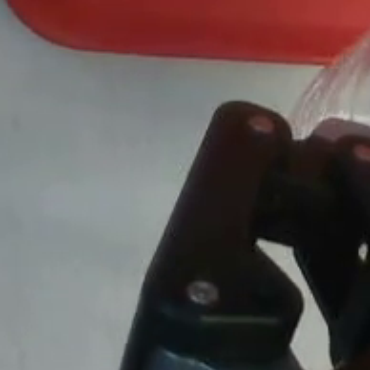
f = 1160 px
### Check: pixel (35, 235) nearer than 1100mm to camera? True or false?
True

### I want to know how far pixel (153, 16) is from the camera. Measure in millimeters.
424

### Can you tell how much farther the camera is from pixel (109, 300) than from pixel (309, 4) in millimeters?
67

### what is distance of pixel (210, 81) to the camera
Measure in millimeters.
441

### Does pixel (38, 69) fall at a range of less than 700mm from the camera? True or false?
True

### depth from camera for pixel (81, 208)
Measure in millimeters.
467

### How far are pixel (109, 300) and pixel (81, 208) from each other in millimeters?
47

